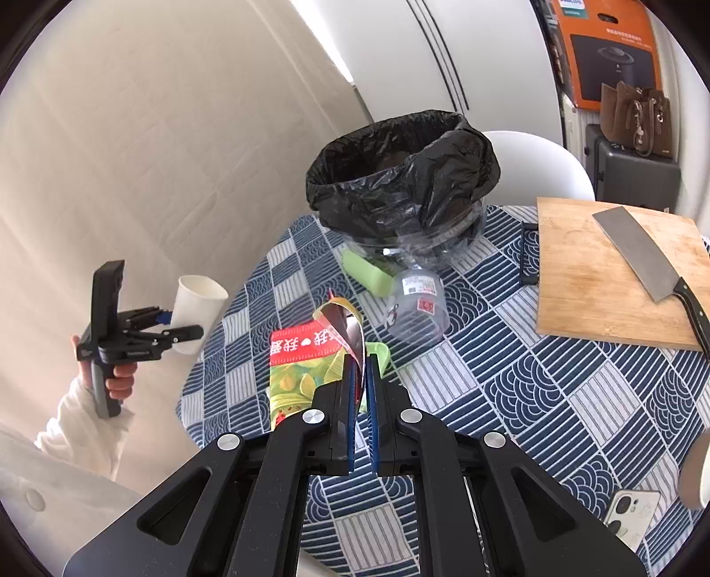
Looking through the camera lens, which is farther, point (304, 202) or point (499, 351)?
point (304, 202)

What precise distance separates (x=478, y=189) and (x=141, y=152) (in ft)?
2.62

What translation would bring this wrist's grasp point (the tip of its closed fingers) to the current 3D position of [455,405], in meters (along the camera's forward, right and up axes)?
(0.142, 0.111, -0.085)

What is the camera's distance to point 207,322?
0.30 m

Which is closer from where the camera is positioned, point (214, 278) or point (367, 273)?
point (367, 273)

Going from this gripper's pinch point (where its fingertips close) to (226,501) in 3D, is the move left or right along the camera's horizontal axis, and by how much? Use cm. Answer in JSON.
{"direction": "left", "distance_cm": 3.0}

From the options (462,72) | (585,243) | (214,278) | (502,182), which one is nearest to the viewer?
(585,243)

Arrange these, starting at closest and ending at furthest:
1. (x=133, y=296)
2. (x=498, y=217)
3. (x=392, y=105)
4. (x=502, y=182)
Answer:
1. (x=498, y=217)
2. (x=502, y=182)
3. (x=133, y=296)
4. (x=392, y=105)

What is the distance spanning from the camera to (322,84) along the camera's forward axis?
38.40 inches

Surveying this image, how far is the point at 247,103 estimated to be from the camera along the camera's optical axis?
0.72 m

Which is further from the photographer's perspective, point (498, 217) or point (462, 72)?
point (462, 72)

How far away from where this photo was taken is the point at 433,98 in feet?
3.43

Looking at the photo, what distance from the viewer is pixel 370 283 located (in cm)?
37.7

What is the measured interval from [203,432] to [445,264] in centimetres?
50.4

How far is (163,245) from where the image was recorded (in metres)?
0.61

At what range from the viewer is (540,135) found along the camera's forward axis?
919 millimetres

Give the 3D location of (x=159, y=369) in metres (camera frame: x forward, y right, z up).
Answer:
(0.620, -0.559, -0.213)

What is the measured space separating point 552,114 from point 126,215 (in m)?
1.66

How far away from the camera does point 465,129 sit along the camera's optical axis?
9.53 inches

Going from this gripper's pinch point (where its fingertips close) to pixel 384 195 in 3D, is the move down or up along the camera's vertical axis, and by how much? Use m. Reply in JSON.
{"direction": "up", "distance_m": 0.140}

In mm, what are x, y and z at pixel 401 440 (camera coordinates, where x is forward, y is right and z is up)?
(71, 14, -42)

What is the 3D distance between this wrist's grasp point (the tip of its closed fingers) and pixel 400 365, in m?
0.22

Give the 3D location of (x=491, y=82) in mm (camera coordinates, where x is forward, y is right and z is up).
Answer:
(832, 624, 963)

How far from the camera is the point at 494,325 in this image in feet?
1.00

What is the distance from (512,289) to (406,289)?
5.97 inches

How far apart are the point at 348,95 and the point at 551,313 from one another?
1.38 metres

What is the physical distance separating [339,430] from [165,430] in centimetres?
88.3
